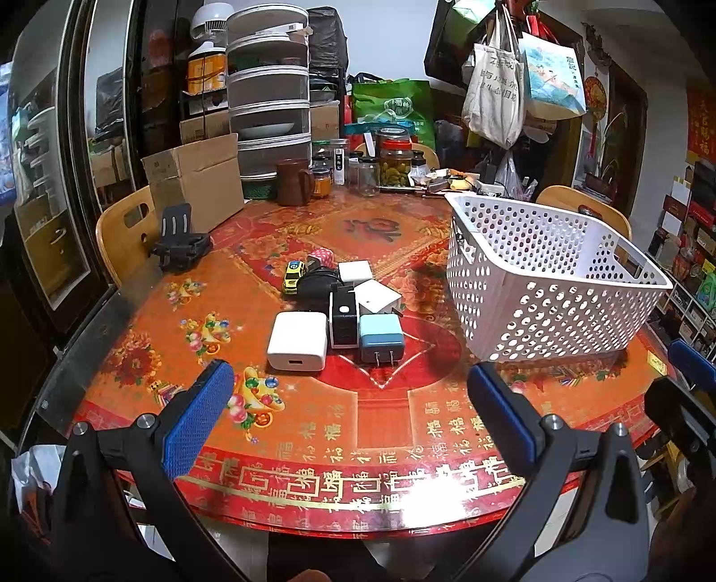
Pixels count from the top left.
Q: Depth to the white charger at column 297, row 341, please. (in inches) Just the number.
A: 10.5
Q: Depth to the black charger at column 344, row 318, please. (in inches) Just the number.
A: 10.8
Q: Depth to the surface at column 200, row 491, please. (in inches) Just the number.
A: 6.2
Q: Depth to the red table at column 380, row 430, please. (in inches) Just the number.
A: 8.8
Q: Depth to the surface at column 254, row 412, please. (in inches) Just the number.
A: 9.2
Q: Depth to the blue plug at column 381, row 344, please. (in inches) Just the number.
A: 10.5
